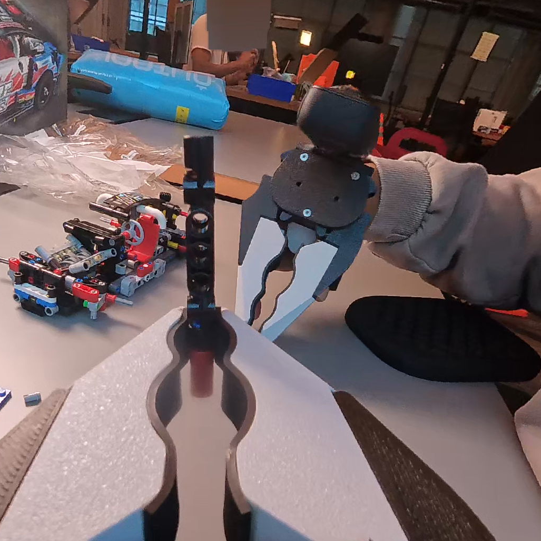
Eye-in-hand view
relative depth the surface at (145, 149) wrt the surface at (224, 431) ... 45.7 cm
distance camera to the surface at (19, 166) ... 50.7 cm
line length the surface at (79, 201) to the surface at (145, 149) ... 20.8 cm
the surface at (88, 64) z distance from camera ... 105.7 cm
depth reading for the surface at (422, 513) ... 6.8 cm
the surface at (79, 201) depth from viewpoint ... 53.8 cm
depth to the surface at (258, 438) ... 7.9 cm
